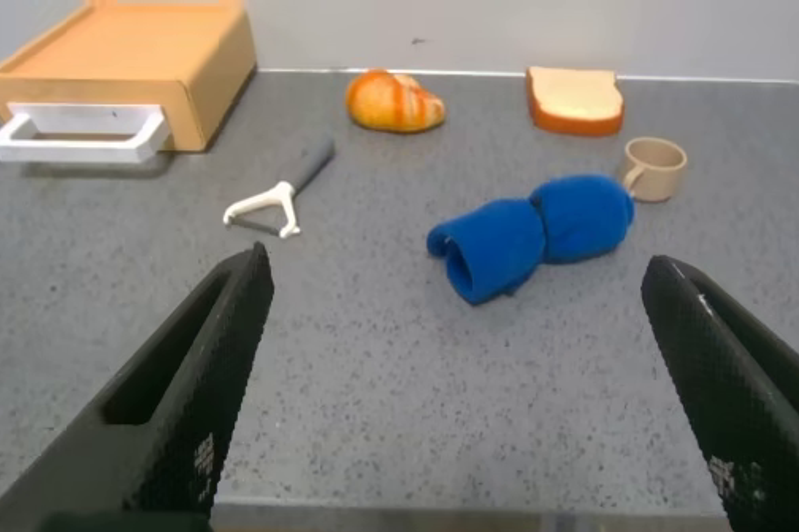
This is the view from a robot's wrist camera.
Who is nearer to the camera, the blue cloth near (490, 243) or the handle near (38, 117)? The blue cloth
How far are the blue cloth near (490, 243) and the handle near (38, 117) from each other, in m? 0.46 m
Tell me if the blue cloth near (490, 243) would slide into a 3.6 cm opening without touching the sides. No
